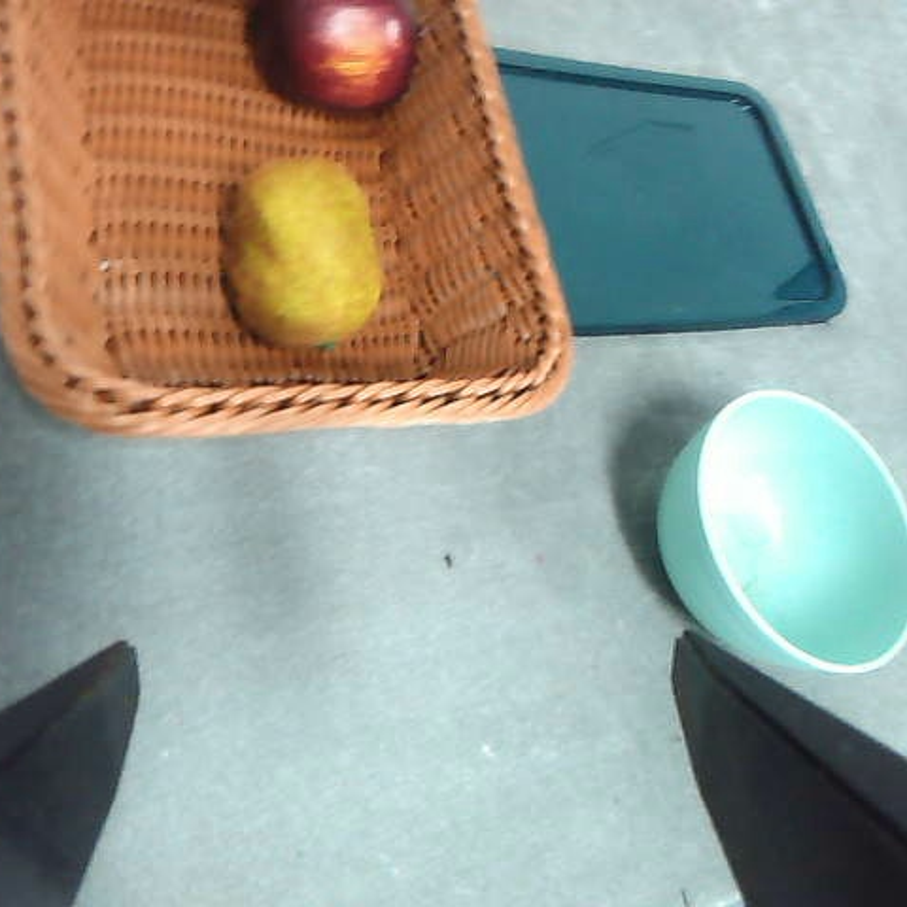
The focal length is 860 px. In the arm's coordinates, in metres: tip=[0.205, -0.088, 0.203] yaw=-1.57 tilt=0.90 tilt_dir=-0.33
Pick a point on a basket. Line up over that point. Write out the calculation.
Basket: at (127, 108)
Spot straight below the gripper: (195, 791)
Gap right in the picture ≈ -0.060 m
Gap up in the picture ≈ 0.250 m
Picture right, in the arm's axes = (cos(yaw), sin(yaw)) = (cos(-1.57), sin(-1.57)) = (0.001, -1.000)
Picture up, in the arm's axes = (-sin(yaw), cos(yaw)) = (1.000, 0.001)
Move = gap right × picture right + gap up × picture up = -0.060 × (0.001, -1.000) + 0.250 × (1.000, 0.001) = (0.250, 0.060) m
Target = tip + move = (0.205, -0.088) + (0.250, 0.060) = (0.455, -0.028) m
Length of the move = √(0.250² + 0.060²) = 0.257 m
Lined up to begin with (within 0.02 m)? 0.257 ≥ 0.02, so no
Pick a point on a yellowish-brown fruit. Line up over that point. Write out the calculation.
Yellowish-brown fruit: at (305, 269)
Spot straight below the gripper: (195, 791)
Gap right in the picture ≈ 0.008 m
Gap up in the picture ≈ 0.163 m
Picture right, in the arm's axes = (cos(yaw), sin(yaw)) = (cos(-1.57), sin(-1.57)) = (0.001, -1.000)
Picture up, in the arm's axes = (-sin(yaw), cos(yaw)) = (1.000, 0.001)
Move = gap right × picture right + gap up × picture up = 0.008 × (0.001, -1.000) + 0.163 × (1.000, 0.001) = (0.163, -0.008) m
Target = tip + move = (0.205, -0.088) + (0.163, -0.008) = (0.368, -0.096) m
Length of the move = √(0.163² + (-0.008)²) = 0.163 m
Lined up to begin with (within 0.02 m)? 0.163 ≥ 0.02, so no
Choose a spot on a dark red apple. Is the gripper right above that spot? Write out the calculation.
Dark red apple: at (342, 55)
Spot straight below the gripper: (195, 791)
Gap right in the picture ≈ 0.015 m
Gap up in the picture ≈ 0.265 m
Picture right, in the arm's axes = (cos(yaw), sin(yaw)) = (cos(-1.57), sin(-1.57)) = (0.001, -1.000)
Picture up, in the arm's axes = (-sin(yaw), cos(yaw)) = (1.000, 0.001)
Move = gap right × picture right + gap up × picture up = 0.015 × (0.001, -1.000) + 0.265 × (1.000, 0.001) = (0.265, -0.015) m
Target = tip + move = (0.205, -0.088) + (0.265, -0.015) = (0.470, -0.103) m
Length of the move = √(0.265² + (-0.015)²) = 0.265 m
Lined up (within 0.02 m)? 0.265 ≥ 0.02, so no
